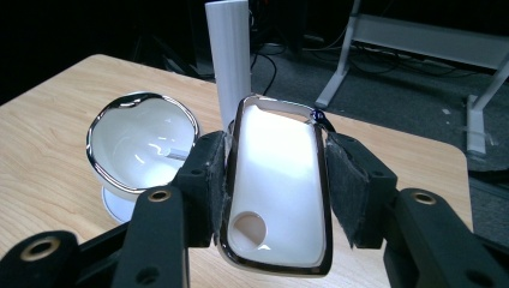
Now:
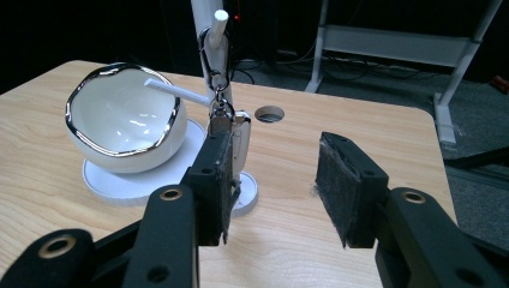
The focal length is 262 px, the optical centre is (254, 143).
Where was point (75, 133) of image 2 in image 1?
[93, 166]
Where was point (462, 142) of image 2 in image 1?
[493, 152]
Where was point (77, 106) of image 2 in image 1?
[97, 135]
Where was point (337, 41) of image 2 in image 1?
[369, 32]
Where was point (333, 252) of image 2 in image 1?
out of view
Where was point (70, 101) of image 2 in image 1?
[91, 127]
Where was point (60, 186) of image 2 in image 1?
[81, 203]
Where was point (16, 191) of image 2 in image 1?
[40, 204]
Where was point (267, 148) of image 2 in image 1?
hidden
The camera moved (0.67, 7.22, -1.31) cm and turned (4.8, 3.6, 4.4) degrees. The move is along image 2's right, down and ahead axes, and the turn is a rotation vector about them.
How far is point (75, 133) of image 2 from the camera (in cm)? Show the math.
Same point in image 1: (93, 166)
Lens distortion: small
Without the rotation = (93, 166) rotated by (-4.8, -3.6, -4.4) degrees = (70, 203)
Shift in y = 203 - 133 = 70 px
Pixels from centre = 203 - 143 = 60 px
Depth = (focal length * move down - pixels from centre * move ahead) / shift = (262 * 7.22 - 60 * (-1.31)) / 70 = (1891.64 - (-78.6)) / 70 = 1970.24 / 70 = 28.1 cm
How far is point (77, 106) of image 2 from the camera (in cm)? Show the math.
Same point in image 1: (97, 135)
Lens distortion: small
Without the rotation = (97, 135) rotated by (-4.8, -3.6, -4.4) degrees = (74, 170)
Shift in y = 170 - 106 = 64 px
Pixels from centre = 170 - 143 = 27 px
Depth = (focal length * move down - pixels from centre * move ahead) / shift = (262 * 7.22 - 27 * (-1.31)) / 64 = (1891.64 - (-35.37)) / 64 = 1927.01 / 64 = 30.1 cm
